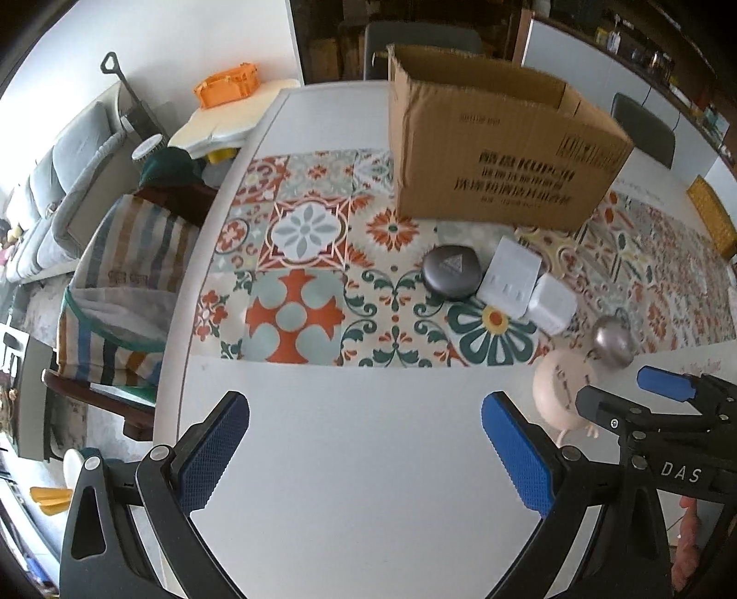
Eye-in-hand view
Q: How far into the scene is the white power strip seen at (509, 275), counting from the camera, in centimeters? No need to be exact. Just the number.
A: 24
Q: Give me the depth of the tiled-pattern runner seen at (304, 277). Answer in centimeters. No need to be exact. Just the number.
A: 26
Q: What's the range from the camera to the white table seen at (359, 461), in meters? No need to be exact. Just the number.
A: 0.20
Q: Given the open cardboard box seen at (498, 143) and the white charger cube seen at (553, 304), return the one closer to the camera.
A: open cardboard box
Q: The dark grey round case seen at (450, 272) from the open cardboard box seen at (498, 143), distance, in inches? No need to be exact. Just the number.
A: 5
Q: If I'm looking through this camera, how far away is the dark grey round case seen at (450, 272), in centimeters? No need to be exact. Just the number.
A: 23
